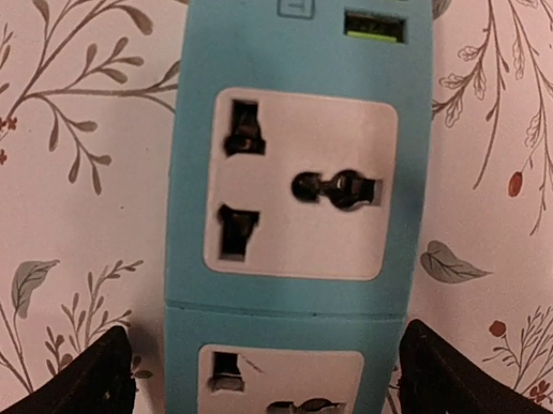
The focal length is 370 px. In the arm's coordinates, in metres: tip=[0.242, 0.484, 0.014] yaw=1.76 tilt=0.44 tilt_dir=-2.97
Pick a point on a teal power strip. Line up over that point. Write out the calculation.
Teal power strip: at (296, 183)
Spot straight below the gripper: (265, 346)
Offset right in the picture: about 0.006 m
Offset up in the picture: about 0.049 m
Picture right, in the arm's axes = (cos(yaw), sin(yaw)) = (cos(1.76), sin(1.76)) = (-0.188, 0.982)
Picture up, in the arm's axes = (-sin(yaw), cos(yaw)) = (-0.982, -0.188)
Move = offset right * picture right + offset up * picture up = 0.006 * (-0.188, 0.982) + 0.049 * (-0.982, -0.188) = (-0.049, -0.003) m
New position = tip + move = (0.242, 0.484) + (-0.049, -0.003) = (0.193, 0.481) m
Distance to move = sqrt((-0.049)^2 + (-0.003)^2) = 0.049 m
Lined up before the move (within 0.02 m)? 0.049 >= 0.02, so no
